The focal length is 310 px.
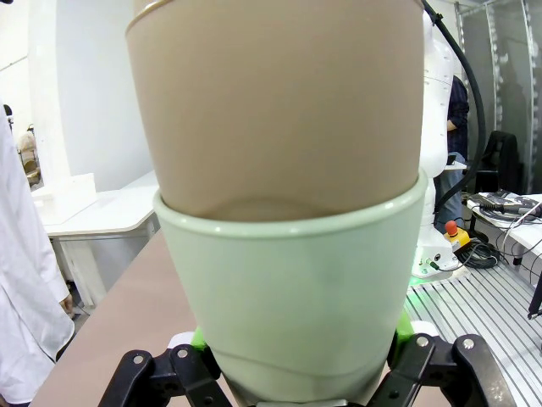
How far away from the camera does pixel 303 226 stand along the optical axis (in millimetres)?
63

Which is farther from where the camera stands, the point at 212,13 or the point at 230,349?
the point at 230,349

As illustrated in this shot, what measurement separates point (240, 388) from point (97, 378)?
0.425 m

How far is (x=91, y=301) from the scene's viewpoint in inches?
82.29

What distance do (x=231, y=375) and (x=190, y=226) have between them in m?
0.058

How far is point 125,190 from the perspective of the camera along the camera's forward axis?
1.549 meters

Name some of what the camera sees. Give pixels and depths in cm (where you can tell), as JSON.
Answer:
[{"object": "mint-green cup", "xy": [288, 297], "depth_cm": 7.0}, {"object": "white sleeve", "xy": [51, 272]}, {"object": "tan cup", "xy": [279, 111], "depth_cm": 5.7}, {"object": "counter", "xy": [111, 340], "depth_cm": 45.7}]

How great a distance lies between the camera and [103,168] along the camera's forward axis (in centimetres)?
201.1

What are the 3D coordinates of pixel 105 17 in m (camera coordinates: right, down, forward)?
(-1.323, -1.529, 1.851)

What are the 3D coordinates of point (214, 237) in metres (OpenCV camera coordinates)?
(-0.013, 0.006, 0.067)

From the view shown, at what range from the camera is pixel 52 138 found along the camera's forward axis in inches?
60.68

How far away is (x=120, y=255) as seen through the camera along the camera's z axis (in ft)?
6.953

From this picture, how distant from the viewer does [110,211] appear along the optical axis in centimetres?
122.4

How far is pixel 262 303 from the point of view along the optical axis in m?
0.072

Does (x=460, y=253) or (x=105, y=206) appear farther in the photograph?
(x=105, y=206)

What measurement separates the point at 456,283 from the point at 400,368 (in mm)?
816

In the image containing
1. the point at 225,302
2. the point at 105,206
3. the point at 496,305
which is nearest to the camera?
the point at 225,302

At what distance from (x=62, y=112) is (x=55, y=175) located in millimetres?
408
